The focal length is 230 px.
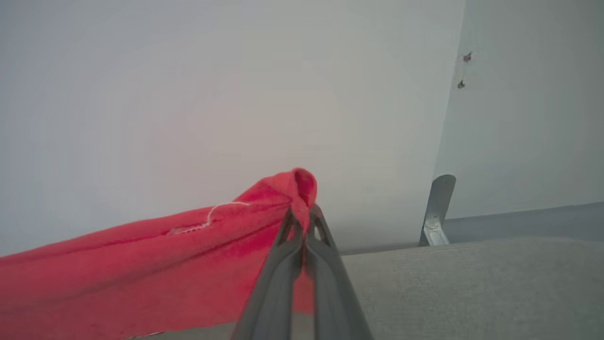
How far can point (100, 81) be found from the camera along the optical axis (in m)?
0.270

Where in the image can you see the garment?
(141, 265)

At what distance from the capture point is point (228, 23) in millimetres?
249

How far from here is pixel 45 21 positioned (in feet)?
0.756

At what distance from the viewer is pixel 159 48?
0.821 ft

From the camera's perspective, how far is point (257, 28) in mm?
254

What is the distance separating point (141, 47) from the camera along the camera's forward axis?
24.8 cm

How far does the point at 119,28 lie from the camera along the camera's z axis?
23.6 centimetres
